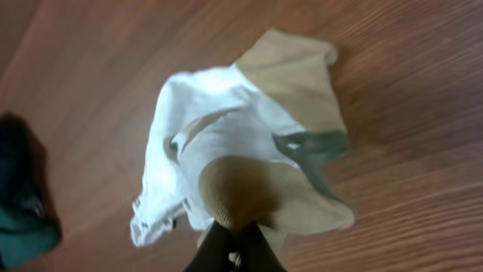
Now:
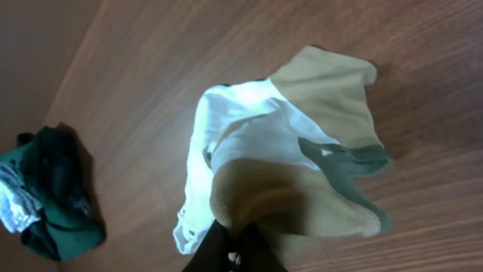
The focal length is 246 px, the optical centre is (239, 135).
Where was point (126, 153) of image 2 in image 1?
[84, 144]
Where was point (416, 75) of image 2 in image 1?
[376, 60]
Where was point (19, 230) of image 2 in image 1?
out of view
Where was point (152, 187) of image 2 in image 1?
[112, 181]
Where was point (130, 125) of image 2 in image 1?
[88, 114]
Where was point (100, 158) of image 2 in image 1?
[55, 151]
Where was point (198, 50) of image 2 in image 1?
[163, 33]
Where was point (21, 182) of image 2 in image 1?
out of view
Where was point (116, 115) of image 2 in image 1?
[73, 103]
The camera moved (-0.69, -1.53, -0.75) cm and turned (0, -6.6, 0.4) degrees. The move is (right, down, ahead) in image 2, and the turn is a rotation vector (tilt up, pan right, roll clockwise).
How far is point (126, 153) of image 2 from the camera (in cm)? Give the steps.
In image 1: (84, 144)
Lens distortion: small
Without the rotation = (84, 144) rotated by (0, 6.6, -0.4) degrees = (121, 144)
Shift in y = 144 − 153 = -9 px, too small to triangulate
Estimated depth ≈ 45.7 cm
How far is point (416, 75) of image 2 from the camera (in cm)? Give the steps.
In image 1: (376, 60)
Lens distortion: small
Without the rotation = (376, 60) rotated by (0, 6.6, -0.4) degrees = (415, 53)
Shift in y = 53 − 75 = -22 px
Pixels from centre = 53 − 135 = -82 px
Depth = (focal length × move down − pixels from centre × move ahead) ÷ shift = (246 × (-1.53) − (-82) × (-0.75)) ÷ (-22) = (-376.38 − 61.5) ÷ (-22) = -437.88 ÷ (-22) = 19.9 cm
